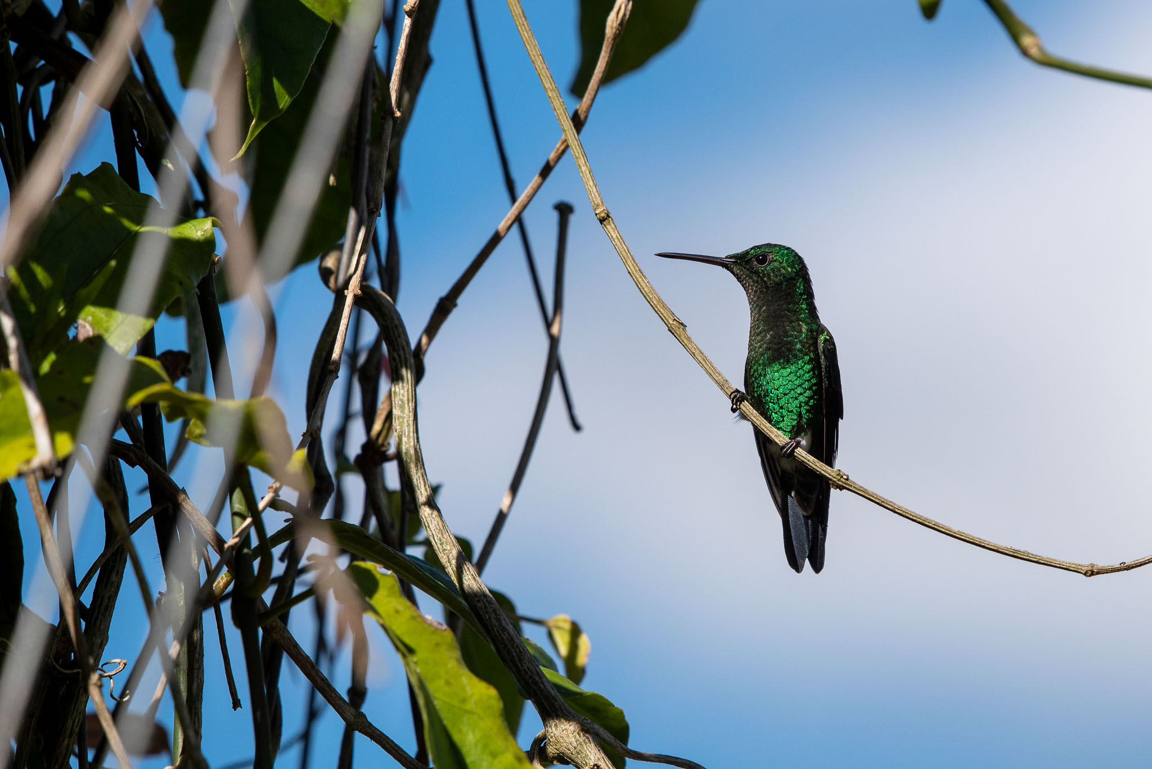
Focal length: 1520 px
Question: How far does the hummingbird near 788,389 lie from the point of view of this shot?
[A] 44 cm [B] 23 cm [C] 12 cm [D] 83 cm
Answer: A

Question: How long do you think the slender stick near 541,399 is?
[A] 3 cm [B] 8 cm [C] 1 cm [D] 4 cm
Answer: B

